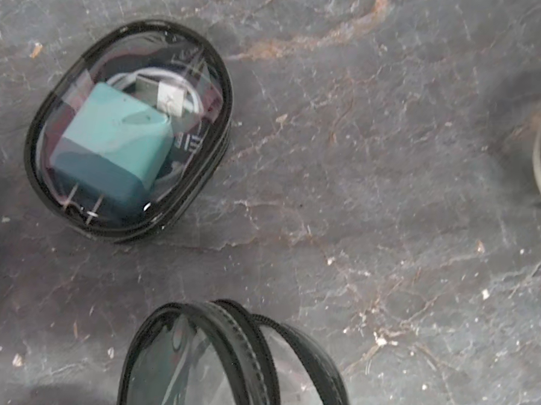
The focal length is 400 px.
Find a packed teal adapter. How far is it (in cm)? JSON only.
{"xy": [111, 151], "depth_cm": 18.5}
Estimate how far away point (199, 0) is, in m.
0.234
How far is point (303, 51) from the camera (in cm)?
23.5
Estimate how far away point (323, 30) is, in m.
0.237
